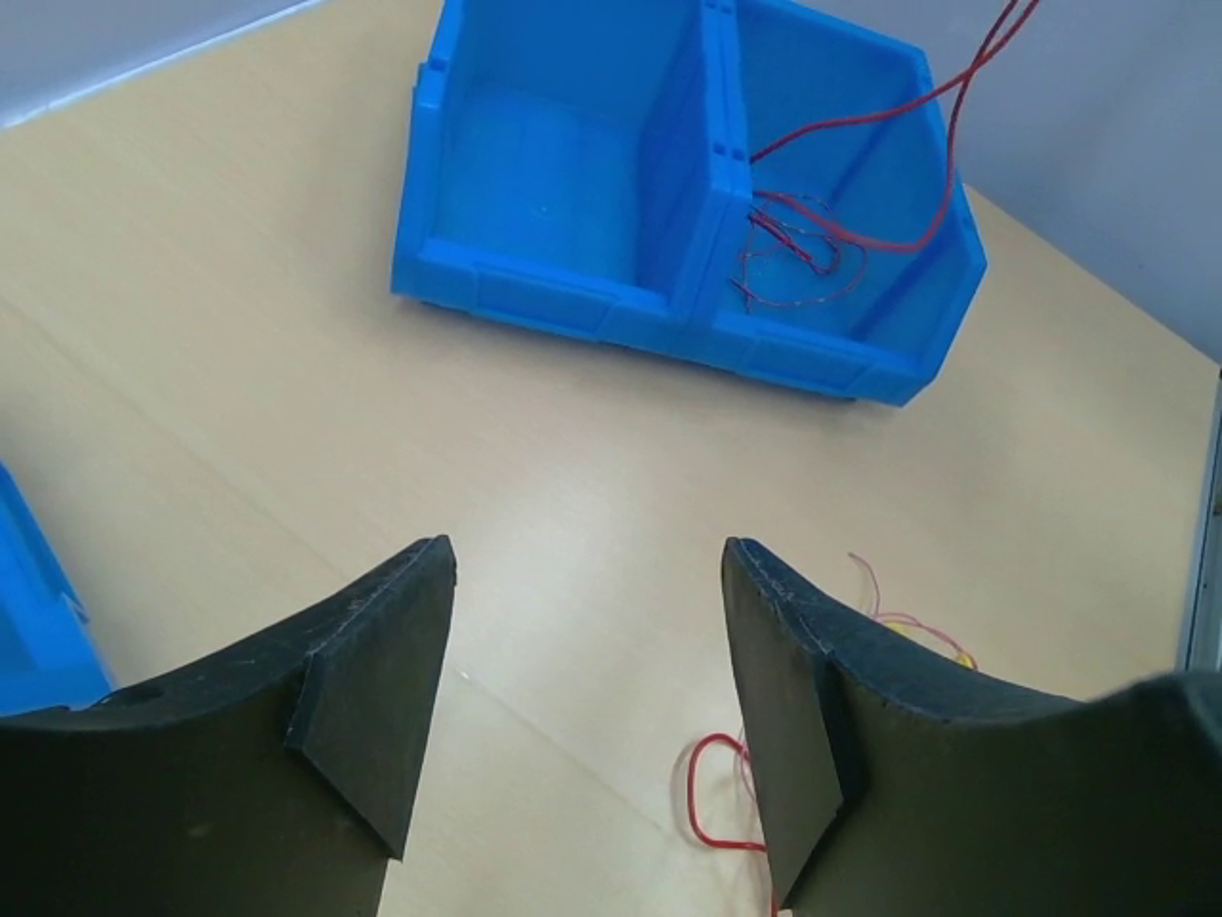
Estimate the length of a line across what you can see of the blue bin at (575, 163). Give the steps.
Real size ≈ 15.2 cm
Opposite edges: (410, 141), (732, 183)
Size in pixels = √((732 − 410)² + (183 − 141)²) = 325 px
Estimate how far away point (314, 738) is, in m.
0.080
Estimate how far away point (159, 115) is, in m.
0.421
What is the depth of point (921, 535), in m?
0.442
